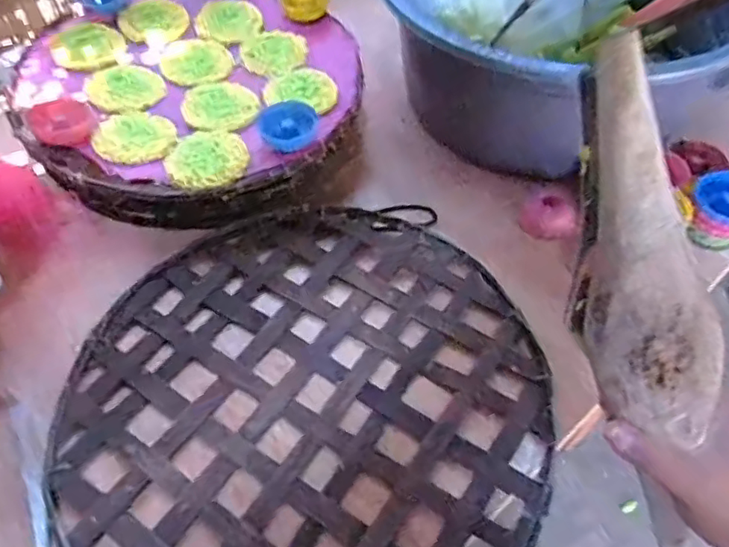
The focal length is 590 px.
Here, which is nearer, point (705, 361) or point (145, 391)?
point (705, 361)

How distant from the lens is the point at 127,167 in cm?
55.8

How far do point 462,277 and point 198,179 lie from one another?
268 millimetres

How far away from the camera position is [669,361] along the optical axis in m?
0.305

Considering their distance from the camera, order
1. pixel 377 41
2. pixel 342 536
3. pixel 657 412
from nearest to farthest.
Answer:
pixel 657 412 < pixel 342 536 < pixel 377 41

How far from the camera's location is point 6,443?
47.2cm

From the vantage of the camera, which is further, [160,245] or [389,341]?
[160,245]

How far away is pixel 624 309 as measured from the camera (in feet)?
0.965

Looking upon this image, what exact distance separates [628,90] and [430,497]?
0.325 m

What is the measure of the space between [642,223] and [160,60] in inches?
22.58

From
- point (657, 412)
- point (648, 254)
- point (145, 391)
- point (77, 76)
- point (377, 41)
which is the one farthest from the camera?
point (377, 41)

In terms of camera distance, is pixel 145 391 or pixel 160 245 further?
pixel 160 245

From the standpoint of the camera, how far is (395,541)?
1.425 feet

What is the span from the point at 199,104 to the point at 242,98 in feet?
0.146

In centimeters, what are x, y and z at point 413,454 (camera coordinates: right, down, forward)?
(3.9, 14.5, 47.5)

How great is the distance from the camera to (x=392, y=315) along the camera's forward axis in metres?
0.545

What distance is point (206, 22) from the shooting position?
696 millimetres

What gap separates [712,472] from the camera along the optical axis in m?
0.334

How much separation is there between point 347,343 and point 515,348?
0.492ft

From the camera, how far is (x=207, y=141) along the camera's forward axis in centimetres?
57.4

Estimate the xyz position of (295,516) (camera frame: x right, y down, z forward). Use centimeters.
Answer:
(-5.3, 18.3, 44.5)

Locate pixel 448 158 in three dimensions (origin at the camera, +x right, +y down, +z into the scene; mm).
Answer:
(97, -135, 687)

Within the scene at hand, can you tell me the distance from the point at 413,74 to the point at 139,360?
0.439 meters
